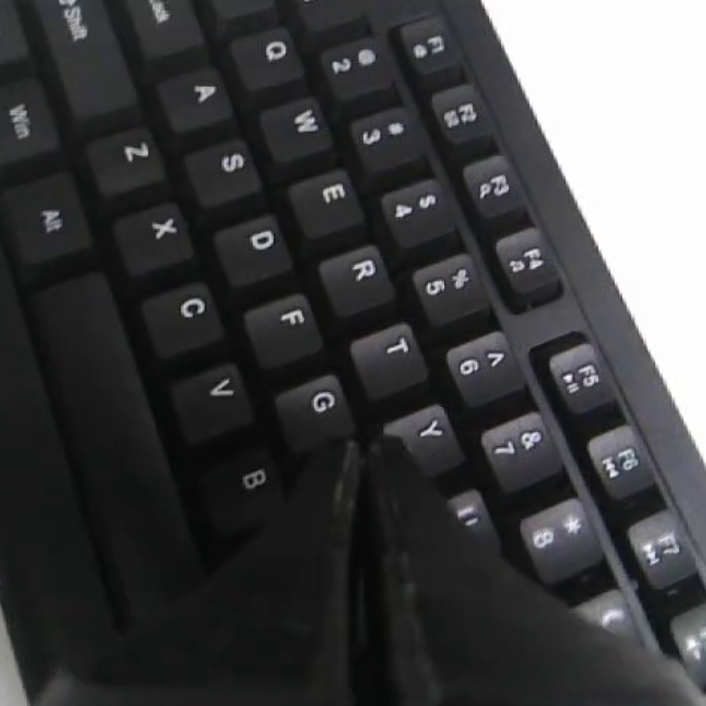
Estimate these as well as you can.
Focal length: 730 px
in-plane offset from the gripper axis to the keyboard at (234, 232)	26mm to the left, then 36mm up
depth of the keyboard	159mm
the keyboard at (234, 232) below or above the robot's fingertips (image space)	above
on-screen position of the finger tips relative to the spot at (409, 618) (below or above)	above
